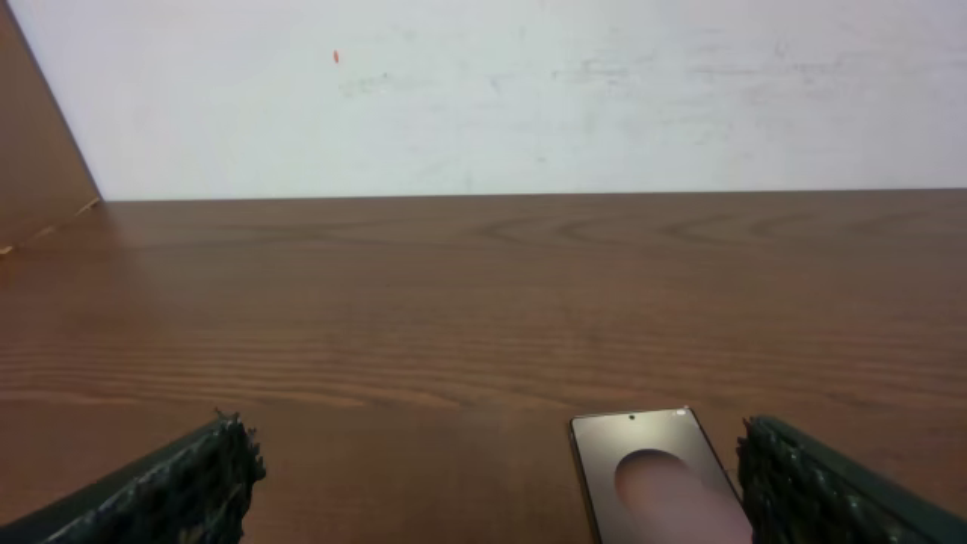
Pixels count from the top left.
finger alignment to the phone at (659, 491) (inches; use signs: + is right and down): [3.7, 5.9]
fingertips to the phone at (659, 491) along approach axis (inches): 4.5
